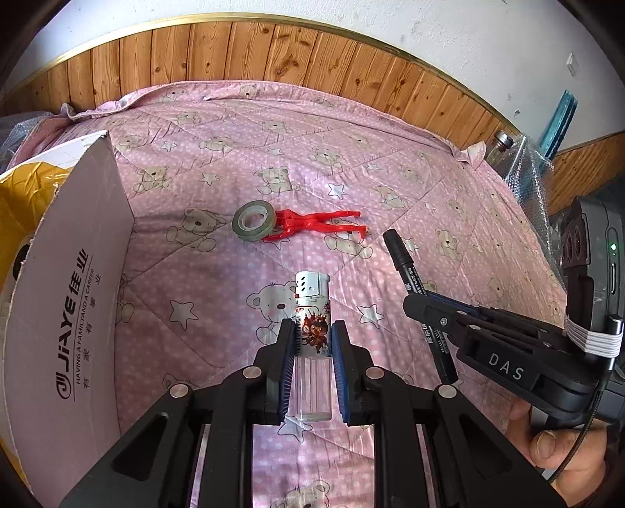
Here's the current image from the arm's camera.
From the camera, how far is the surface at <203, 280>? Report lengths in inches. 8.3
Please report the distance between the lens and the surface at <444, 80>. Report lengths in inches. 16.8
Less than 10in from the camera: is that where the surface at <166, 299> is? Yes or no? Yes
